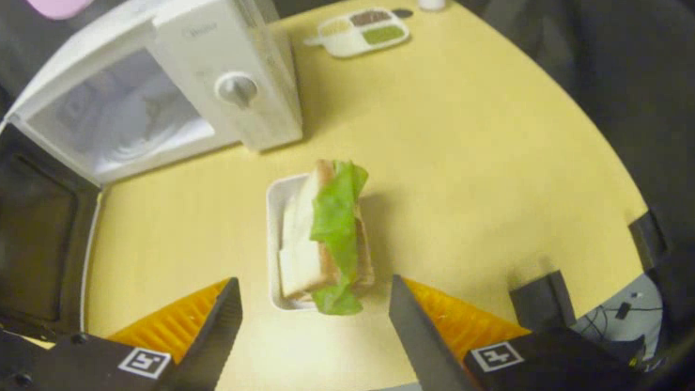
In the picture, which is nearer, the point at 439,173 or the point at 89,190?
the point at 439,173

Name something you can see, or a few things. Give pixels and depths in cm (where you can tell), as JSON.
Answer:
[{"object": "sandwich", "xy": [325, 234], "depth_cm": 19.5}, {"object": "tabletop", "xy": [508, 135], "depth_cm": 33.6}, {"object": "microwave oven", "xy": [222, 51], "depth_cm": 23.5}, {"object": "door", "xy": [24, 239]}, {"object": "white tray", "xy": [276, 229], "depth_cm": 31.0}, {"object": "compartment dish", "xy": [362, 32], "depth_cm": 46.7}]

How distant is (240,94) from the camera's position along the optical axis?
283 millimetres

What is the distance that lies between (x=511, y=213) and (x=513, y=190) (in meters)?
0.032

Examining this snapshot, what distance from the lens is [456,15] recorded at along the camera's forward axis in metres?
0.459

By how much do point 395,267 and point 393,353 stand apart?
0.104 m

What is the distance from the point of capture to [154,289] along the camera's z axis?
1.092 ft

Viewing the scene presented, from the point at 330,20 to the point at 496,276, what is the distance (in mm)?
582

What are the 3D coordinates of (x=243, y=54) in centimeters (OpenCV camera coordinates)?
(-9.8, -15.3, 24.6)

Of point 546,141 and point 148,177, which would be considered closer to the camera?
point 546,141

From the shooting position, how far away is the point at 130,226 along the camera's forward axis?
39.0cm

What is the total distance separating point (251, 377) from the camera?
26.5 cm

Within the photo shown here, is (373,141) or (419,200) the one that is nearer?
(419,200)

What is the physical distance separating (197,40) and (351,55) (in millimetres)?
304

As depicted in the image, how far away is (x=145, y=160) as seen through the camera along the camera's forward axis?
40.4cm

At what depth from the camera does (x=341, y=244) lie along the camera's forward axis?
0.656ft

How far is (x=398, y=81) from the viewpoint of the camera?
41.2cm

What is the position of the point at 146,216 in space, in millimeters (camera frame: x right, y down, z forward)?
(-314, 48, 393)
